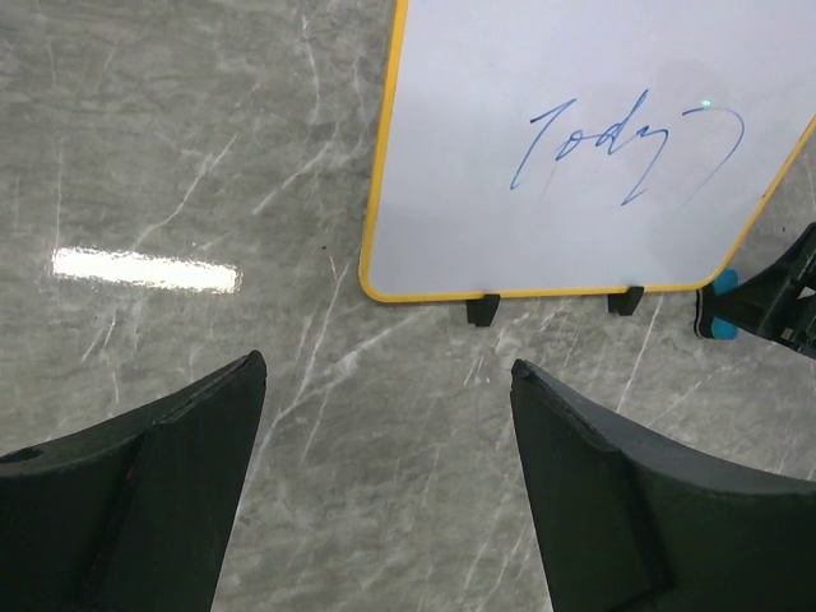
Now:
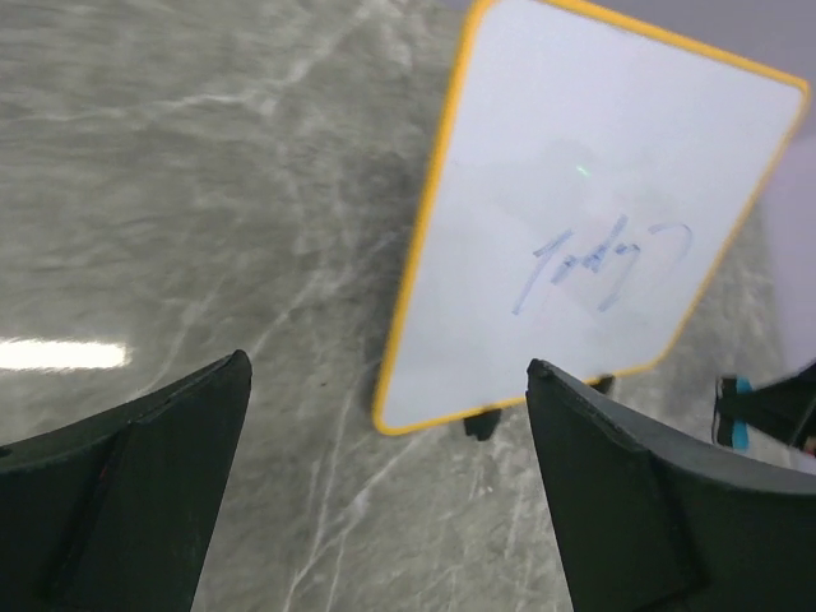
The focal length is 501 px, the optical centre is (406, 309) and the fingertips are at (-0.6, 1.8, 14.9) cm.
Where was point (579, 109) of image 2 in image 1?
out of view
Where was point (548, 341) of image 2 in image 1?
[556, 233]
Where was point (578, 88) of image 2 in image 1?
out of view
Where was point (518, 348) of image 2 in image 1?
[518, 233]
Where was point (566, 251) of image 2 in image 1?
[572, 124]
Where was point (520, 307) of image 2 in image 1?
[517, 182]
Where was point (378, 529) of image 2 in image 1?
[364, 391]
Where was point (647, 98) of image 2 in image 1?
out of view
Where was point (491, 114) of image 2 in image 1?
out of view
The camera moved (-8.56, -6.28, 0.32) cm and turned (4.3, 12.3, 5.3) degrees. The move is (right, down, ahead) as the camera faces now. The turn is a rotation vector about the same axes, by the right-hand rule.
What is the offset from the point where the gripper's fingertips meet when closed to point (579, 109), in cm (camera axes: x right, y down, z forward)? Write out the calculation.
Match in image 1: out of view, so can't triangulate
Estimated depth ≈ 28.0 cm
Right of the camera ≈ 9.8 cm
Down from the camera ≈ -11.3 cm
Offset = (right, down, depth) - fingertips = (9.8, -11.3, 28.0) - (-0.6, 1.8, 14.9) = (10.4, -13.1, 13.1) cm
Would closing now pinch that exact spot? no
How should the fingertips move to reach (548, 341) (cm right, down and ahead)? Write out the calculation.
Match in image 1: (556, 233)
Lens distortion: small
Corrected for the turn = (556, 233) rotated by (-4.3, -12.3, -5.3) degrees = (438, 265)
Disparity in x = 438 - 548 = -110 px
Pixels from centre = 438 - 406 = 32 px
Depth = (focal length * move right - pixels from centre * move ahead) / disparity = (501 * (-8.56) - 32 * 0.32) / (-110) = (-4288.56 - 10.24) / (-110) = -4298.8 / (-110) = 39.1 cm
Right of the camera = (x - centre x) * depth / focal length = (548 - 406) * 39.1 / 501 = 11.1 cm
Down from the camera = (y - centre y) * depth / focal length = (341 - 309) * 39.1 / 501 = 2.5 cm
Offset = (right, down, depth) - fingertips = (11.1, 2.5, 39.1) - (-0.6, 1.8, 14.9) = (11.7, 0.7, 24.2) cm
Would closing now pinch that exact spot? no
